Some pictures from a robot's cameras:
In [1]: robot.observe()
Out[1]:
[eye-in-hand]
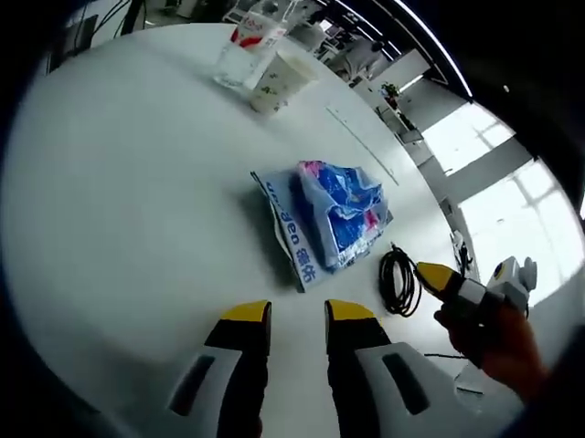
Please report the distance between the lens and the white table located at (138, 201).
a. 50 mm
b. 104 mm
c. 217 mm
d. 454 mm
b. 104 mm

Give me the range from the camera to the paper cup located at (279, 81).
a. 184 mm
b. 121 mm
a. 184 mm

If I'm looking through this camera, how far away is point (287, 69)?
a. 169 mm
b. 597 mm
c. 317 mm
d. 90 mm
a. 169 mm

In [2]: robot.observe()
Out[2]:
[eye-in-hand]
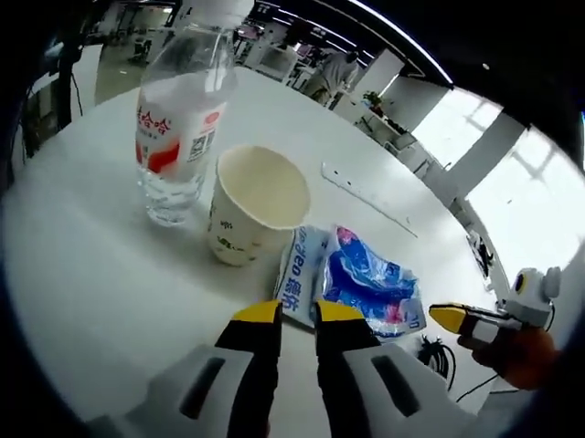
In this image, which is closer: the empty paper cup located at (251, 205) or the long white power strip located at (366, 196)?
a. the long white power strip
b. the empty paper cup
b. the empty paper cup

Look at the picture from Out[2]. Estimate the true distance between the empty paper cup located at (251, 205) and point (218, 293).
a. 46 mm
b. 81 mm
b. 81 mm

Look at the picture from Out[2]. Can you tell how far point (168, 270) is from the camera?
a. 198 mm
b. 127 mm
b. 127 mm

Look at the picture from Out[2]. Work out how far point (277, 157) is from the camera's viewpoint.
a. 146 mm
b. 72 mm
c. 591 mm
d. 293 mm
a. 146 mm

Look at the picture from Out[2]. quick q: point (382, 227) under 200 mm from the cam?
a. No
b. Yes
a. No

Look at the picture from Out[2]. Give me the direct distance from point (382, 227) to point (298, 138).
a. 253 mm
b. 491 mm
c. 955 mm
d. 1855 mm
a. 253 mm

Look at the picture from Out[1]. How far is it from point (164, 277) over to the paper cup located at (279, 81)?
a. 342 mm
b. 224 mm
b. 224 mm

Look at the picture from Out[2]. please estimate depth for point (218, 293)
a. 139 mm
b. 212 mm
a. 139 mm

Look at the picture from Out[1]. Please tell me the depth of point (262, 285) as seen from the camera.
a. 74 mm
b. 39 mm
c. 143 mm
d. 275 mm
c. 143 mm

